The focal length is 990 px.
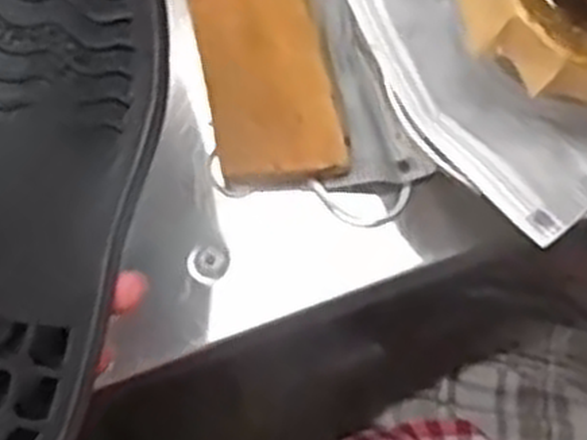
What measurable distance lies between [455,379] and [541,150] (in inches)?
7.92

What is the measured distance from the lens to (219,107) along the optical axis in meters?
0.423

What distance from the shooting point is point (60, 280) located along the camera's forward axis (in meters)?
0.309

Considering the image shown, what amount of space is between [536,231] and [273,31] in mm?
151

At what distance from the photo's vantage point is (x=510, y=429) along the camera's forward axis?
0.521 metres

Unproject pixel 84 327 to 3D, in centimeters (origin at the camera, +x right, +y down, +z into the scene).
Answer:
(-6.5, 3.3, 31.1)

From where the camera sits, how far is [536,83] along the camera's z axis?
355 millimetres

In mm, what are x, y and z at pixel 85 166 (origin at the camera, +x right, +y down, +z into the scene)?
(-67, -18, 317)

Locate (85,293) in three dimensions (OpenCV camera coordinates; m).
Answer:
(-0.066, 0.023, 0.312)

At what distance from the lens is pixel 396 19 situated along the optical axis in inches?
15.23

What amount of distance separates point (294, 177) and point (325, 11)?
80mm

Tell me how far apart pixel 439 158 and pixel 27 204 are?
157 mm

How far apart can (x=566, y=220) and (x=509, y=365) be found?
7.60 inches

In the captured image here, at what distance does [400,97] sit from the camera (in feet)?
1.252

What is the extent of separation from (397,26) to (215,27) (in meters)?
0.090

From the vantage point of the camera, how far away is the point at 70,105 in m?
0.315

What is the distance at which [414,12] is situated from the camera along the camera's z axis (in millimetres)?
390

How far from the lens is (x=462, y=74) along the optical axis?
394 millimetres
